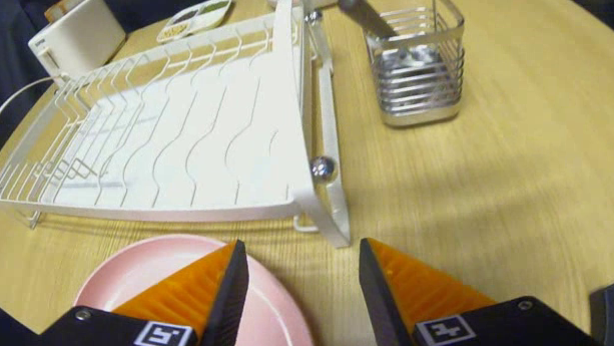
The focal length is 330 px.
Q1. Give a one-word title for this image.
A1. Tableware

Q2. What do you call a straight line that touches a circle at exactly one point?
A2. It is called a tangent.

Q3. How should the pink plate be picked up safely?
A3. Grip it gently but firmly by the rim and keep it from knocking against anything.

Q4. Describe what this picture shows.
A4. A gripper with orange and black fingers reaches over a wooden table holding a pink plate, a white wire dish rack, a metal utensil holder and a white toaster.

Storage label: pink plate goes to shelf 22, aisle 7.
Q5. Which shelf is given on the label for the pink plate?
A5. Shelf 22

Q6. what's the real distance the point at x=372, y=20 to the dish rack at x=166, y=140
A6. 25.8 centimeters

